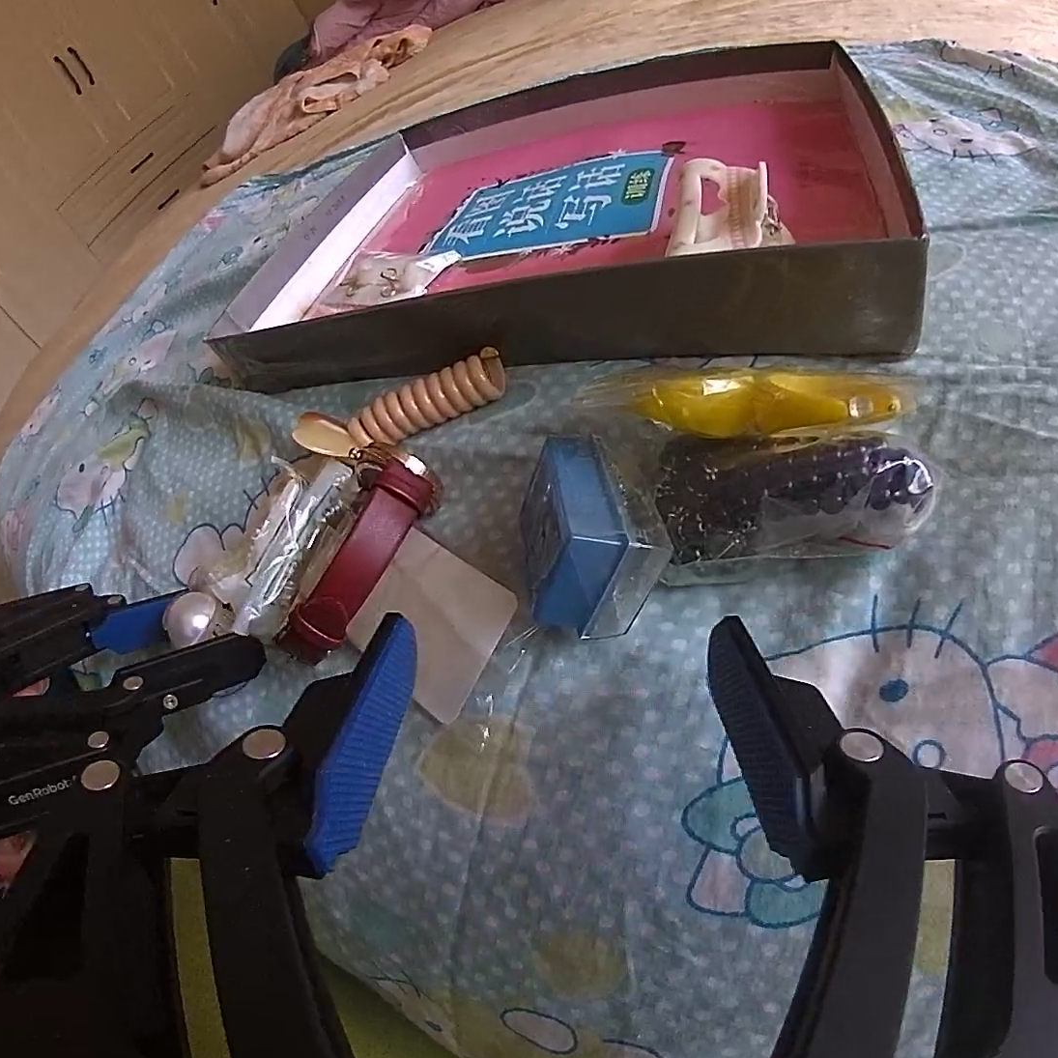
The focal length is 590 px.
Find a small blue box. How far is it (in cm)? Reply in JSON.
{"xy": [596, 554], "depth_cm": 12.6}
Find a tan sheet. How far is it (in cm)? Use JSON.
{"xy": [833, 4], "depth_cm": 41.4}
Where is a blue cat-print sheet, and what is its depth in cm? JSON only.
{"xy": [586, 802], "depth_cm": 12.5}
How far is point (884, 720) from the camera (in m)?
0.11
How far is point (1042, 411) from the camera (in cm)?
12.6
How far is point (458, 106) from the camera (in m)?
0.48
